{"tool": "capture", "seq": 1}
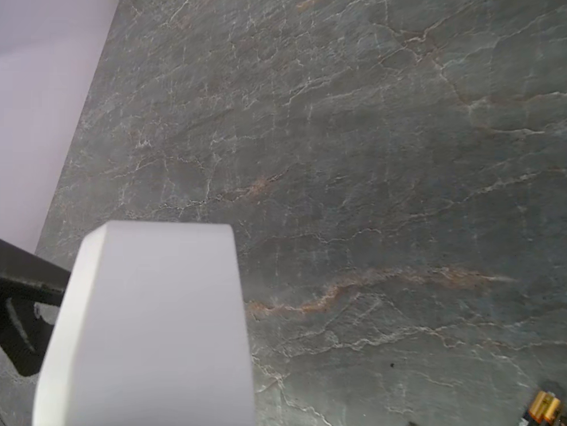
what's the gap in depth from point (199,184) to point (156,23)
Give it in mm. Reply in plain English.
Around 153mm deeper.
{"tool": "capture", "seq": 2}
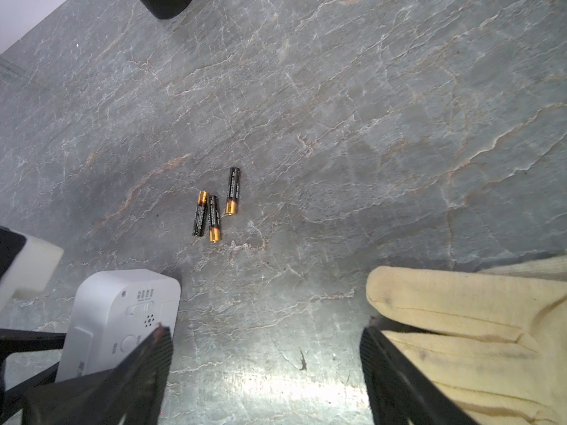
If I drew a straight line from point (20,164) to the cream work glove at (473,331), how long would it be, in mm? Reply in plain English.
They're about 656mm apart.
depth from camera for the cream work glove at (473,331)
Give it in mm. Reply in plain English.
I'd say 154mm.
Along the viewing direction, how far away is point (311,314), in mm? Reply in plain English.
It's 195mm away.
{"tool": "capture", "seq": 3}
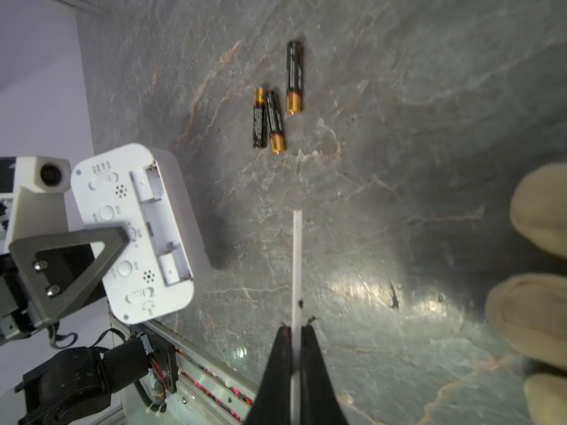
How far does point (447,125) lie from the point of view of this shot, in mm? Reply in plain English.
Approximately 113mm.
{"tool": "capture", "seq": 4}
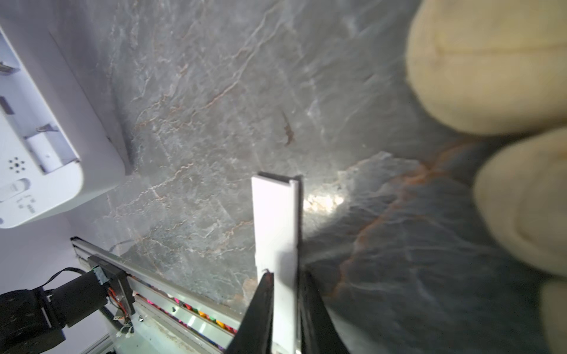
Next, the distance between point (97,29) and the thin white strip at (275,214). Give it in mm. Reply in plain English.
Estimated: 191mm.
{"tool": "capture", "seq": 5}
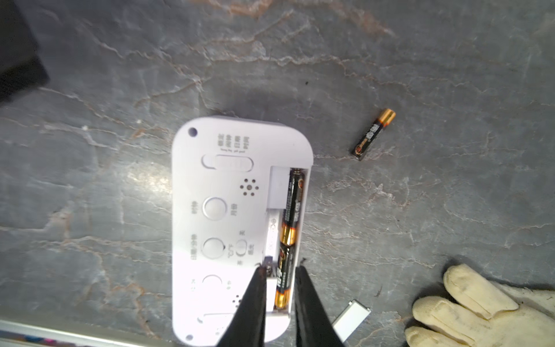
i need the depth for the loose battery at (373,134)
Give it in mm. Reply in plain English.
Somewhere near 153mm.
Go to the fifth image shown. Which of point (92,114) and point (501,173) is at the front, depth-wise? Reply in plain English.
Point (92,114) is nearer the lens.
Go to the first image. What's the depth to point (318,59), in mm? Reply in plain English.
The depth is 354mm.
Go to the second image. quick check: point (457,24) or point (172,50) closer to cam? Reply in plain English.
Point (457,24), I think.
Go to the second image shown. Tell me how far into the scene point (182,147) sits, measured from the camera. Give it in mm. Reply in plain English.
269mm from the camera.
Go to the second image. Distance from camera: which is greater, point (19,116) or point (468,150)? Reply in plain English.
That would be point (19,116).
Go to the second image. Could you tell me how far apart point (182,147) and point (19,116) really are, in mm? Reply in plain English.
approx 446mm
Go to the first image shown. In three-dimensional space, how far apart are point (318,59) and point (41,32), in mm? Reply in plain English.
It's about 491mm.
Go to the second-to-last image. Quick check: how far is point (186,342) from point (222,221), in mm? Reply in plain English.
My estimate is 186mm.
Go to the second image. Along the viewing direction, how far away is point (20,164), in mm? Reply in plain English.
Roughly 392mm.
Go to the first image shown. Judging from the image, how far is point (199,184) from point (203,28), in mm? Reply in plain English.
Somewhere around 197mm.
